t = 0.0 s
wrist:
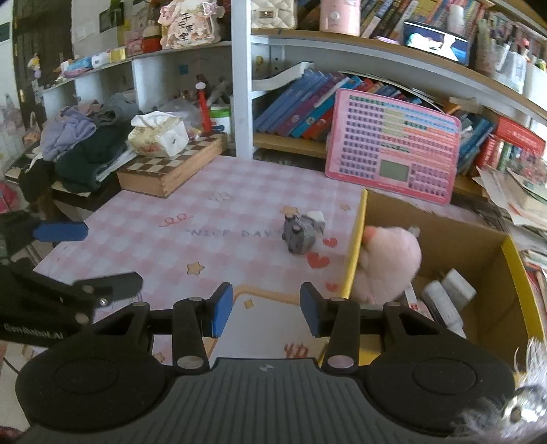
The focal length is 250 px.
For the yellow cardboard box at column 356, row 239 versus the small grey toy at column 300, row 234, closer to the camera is the yellow cardboard box.
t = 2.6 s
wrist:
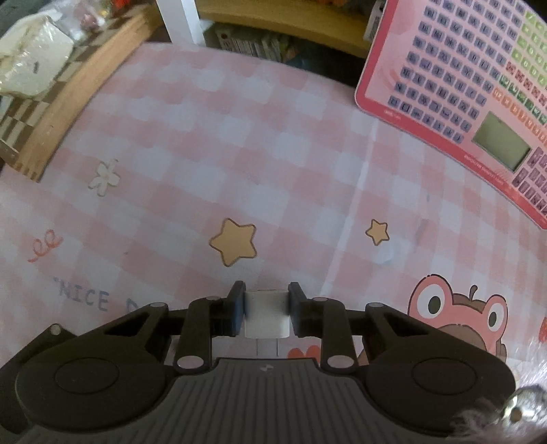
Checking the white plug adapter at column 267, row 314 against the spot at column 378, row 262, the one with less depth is the white plug adapter at column 267, row 314.
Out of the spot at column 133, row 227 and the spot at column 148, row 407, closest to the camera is the spot at column 148, row 407.
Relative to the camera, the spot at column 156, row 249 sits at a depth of 19.0 centimetres.
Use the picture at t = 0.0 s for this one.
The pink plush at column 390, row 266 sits 25.5 centimetres from the camera.
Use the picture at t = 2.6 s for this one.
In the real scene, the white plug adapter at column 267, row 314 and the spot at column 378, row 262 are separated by 10.7 centimetres, point to point.
